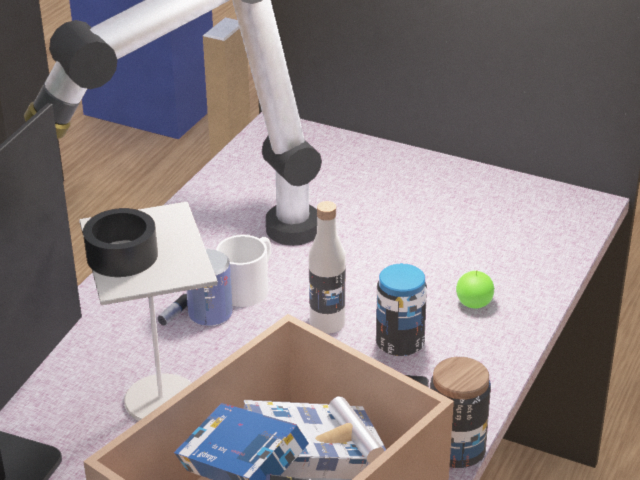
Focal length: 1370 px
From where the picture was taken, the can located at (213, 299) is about 223 cm away.
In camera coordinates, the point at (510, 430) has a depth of 301 cm.
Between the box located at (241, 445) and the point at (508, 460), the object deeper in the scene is the point at (508, 460).
